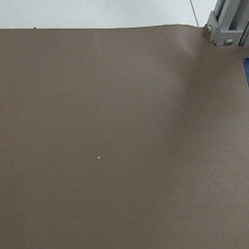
**Question:** How far from the camera would you say the surface at (148,43) is? I need it in cm. No need to be exact.
**Answer:** 49 cm

**Question:** What is the distance between the camera and the surface at (191,143)? I need it in cm. No need to be exact.
**Answer:** 43 cm

**Question:** Which sits further from the lens, the surface at (71,177) or the surface at (219,96)?
**Answer:** The surface at (219,96)

**Question:** Which object has the greater depth, the surface at (124,22) or the surface at (20,86)?
**Answer:** The surface at (124,22)

**Question:** Check whether the distance from the camera to the surface at (16,230) exceeds 89 cm.
**Answer:** No

